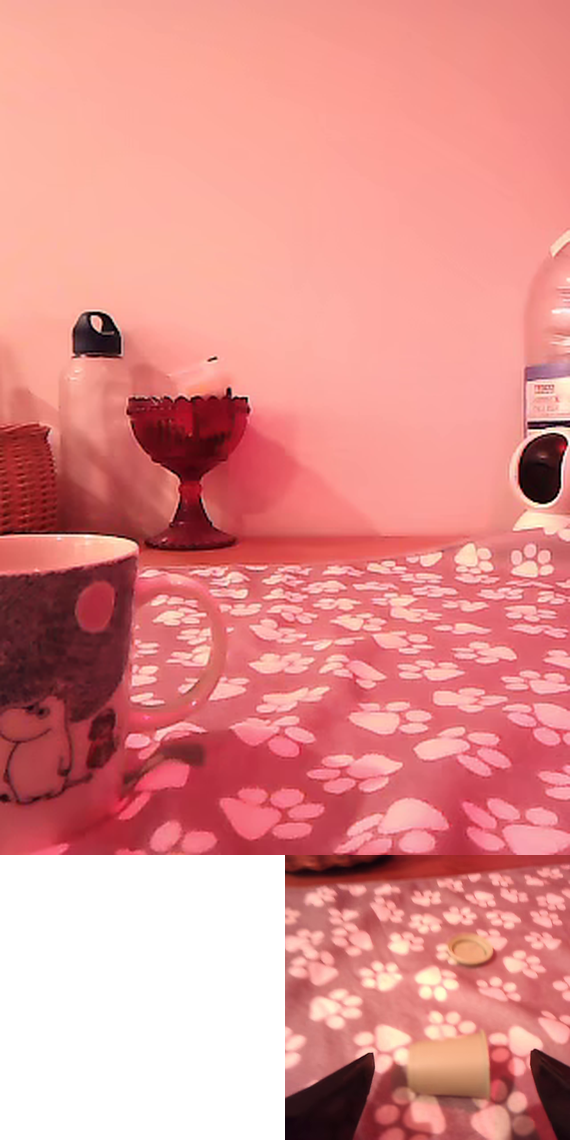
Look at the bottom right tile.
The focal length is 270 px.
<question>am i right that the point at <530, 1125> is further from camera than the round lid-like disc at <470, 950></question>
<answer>no</answer>
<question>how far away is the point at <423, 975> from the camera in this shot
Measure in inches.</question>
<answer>7.9 inches</answer>
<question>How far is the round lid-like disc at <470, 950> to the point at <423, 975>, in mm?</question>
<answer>50 millimetres</answer>
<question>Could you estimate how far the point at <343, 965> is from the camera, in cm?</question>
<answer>20.6 centimetres</answer>
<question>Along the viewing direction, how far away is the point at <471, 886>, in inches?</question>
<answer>12.5 inches</answer>
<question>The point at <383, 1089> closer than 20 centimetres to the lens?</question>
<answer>yes</answer>
